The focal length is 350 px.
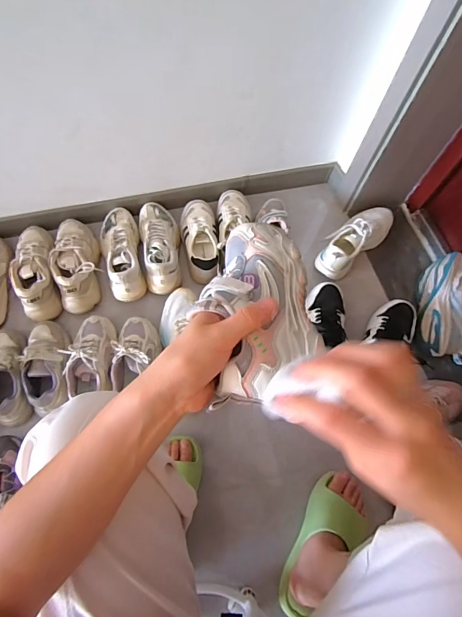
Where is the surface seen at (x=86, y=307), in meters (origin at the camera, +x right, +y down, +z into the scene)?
(-0.354, -0.003, 0.843)

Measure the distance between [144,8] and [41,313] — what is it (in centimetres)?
65.7

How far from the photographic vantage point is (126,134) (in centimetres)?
81.3

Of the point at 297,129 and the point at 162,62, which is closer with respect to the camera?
the point at 162,62

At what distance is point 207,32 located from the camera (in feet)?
2.17

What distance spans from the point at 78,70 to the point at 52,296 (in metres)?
0.48

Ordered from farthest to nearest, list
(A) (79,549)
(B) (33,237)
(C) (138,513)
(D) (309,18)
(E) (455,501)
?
(B) (33,237), (D) (309,18), (C) (138,513), (A) (79,549), (E) (455,501)

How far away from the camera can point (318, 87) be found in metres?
0.81

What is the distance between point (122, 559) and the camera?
1.105 feet

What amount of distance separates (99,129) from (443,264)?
889 mm

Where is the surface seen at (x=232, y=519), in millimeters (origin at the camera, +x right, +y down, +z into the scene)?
(0, 422, 725)

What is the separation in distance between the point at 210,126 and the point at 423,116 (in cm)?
48.4

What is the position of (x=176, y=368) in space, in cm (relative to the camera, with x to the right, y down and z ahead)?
(-4.3, 4.6, 27.4)

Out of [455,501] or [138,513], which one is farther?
[138,513]

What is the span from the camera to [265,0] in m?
0.64

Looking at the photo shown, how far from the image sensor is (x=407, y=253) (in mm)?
1034

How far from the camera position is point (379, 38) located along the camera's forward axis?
2.401 feet

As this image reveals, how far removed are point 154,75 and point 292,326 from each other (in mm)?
667

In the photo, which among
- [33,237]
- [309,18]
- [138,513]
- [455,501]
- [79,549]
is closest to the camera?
[455,501]

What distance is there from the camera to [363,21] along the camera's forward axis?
0.71 m

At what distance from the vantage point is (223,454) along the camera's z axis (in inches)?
30.44

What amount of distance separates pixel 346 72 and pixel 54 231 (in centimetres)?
81.9
